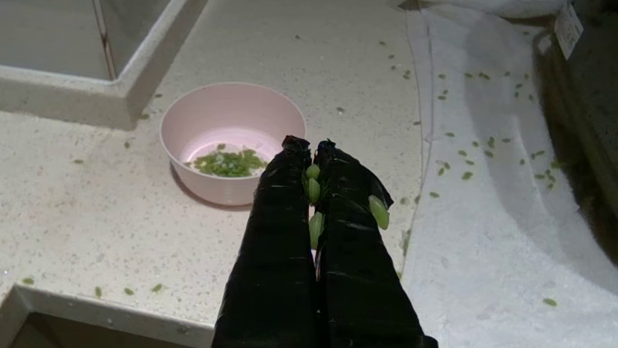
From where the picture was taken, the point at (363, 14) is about 628 millimetres away.
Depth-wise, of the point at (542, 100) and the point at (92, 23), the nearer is the point at (92, 23).
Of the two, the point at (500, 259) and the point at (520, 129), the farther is the point at (520, 129).
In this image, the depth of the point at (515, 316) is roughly 344 millimetres.
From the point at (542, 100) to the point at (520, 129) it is 59 millimetres.
